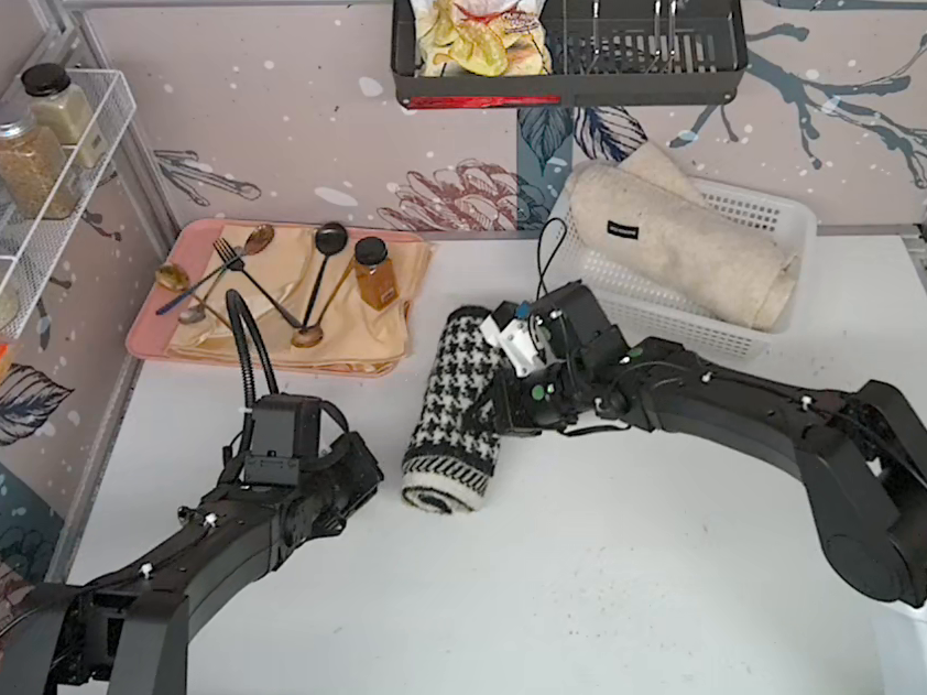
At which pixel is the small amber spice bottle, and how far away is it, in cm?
(377, 286), 109.9 cm
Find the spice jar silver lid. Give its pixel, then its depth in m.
(31, 163), 0.763 m
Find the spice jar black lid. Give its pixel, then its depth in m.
(56, 106), 0.821 m
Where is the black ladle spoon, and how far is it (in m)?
(331, 239), 1.216 m
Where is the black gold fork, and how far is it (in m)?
(226, 253), 1.202 m
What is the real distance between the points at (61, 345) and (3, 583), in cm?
27.9
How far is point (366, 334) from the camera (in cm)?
109.7
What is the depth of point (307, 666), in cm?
82.0
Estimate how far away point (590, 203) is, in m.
1.135
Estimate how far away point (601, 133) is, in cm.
116.8
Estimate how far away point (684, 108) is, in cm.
114.9
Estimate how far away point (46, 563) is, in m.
0.951
